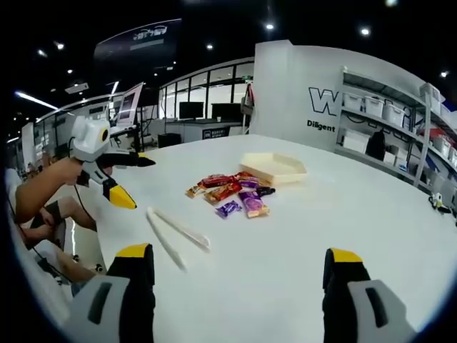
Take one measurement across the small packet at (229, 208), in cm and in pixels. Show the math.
Actual span ≈ 4.0 cm
Edges: (218, 214), (237, 204)
Span in pixels = sqrt((237 - 218)^2 + (214 - 204)^2) = 21 px
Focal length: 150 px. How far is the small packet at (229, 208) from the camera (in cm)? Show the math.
Distance = focal length * actual span / span in pixels = 150 * 4.0 / 21 = 28.6 cm
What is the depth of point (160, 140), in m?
2.126
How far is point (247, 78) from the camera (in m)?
2.954
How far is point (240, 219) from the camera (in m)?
0.249
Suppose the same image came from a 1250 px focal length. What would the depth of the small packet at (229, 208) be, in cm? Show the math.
Distance = focal length * actual span / span in pixels = 1250 * 4.0 / 21 = 238.1 cm
